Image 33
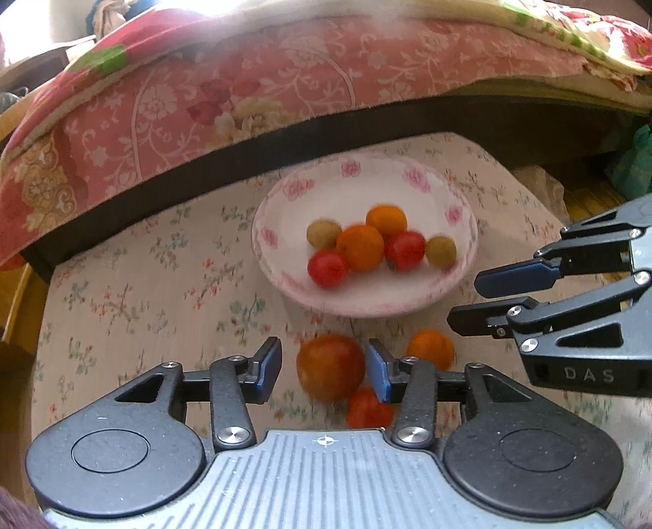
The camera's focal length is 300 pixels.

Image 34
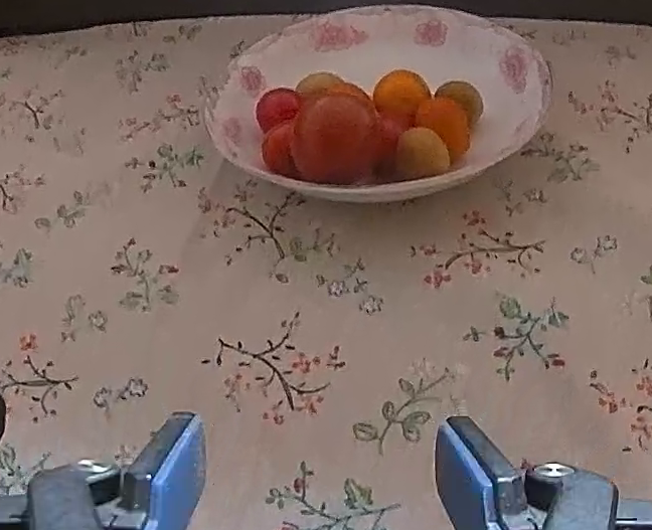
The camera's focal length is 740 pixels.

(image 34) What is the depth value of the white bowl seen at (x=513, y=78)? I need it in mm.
Estimated at 400 millimetres.

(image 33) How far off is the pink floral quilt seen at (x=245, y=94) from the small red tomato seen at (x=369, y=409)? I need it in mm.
Looks like 304 millimetres.

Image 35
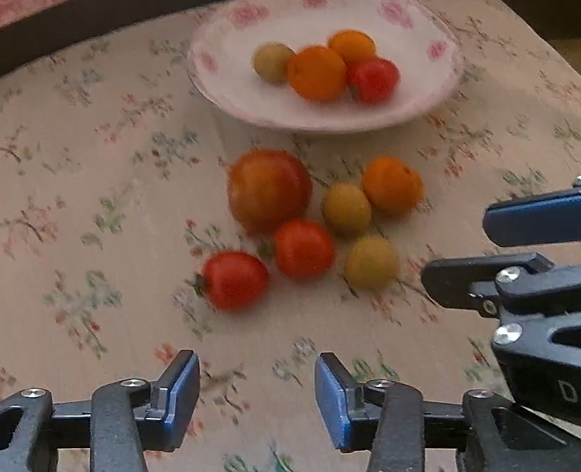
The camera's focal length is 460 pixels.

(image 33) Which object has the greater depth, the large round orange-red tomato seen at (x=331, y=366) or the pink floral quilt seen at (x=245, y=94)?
My answer is the pink floral quilt.

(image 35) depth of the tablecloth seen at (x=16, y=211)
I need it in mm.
261 millimetres, roughly.

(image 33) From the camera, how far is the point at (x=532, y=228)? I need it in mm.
Around 254 millimetres.

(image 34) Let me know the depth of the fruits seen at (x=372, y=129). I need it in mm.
332 millimetres from the camera.

